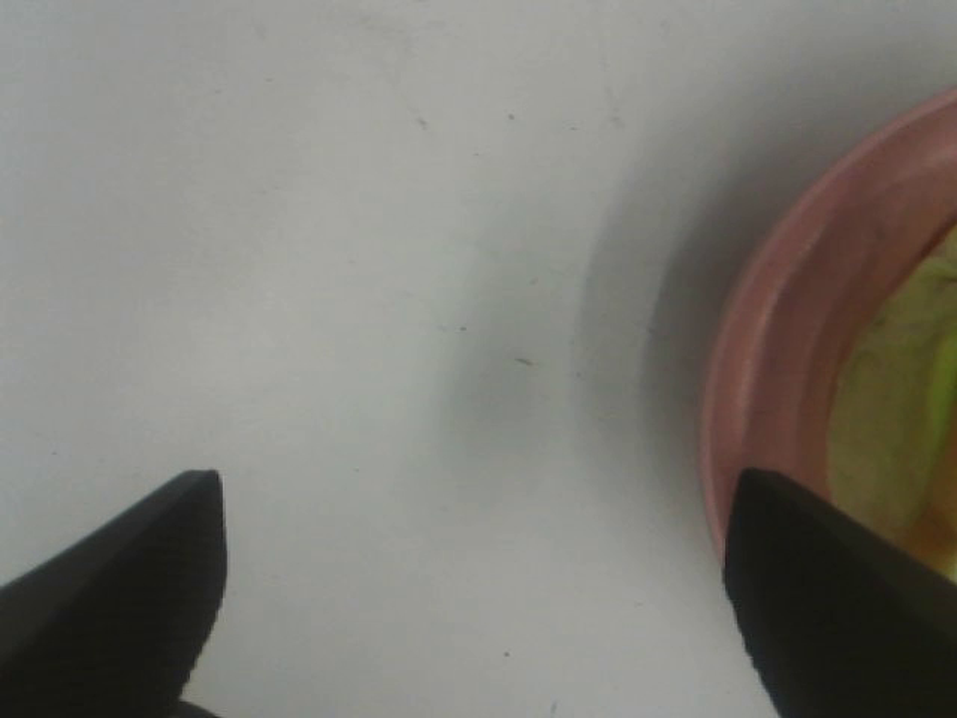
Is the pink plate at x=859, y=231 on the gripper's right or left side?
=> right
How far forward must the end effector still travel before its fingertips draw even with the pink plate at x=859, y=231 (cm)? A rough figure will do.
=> 12
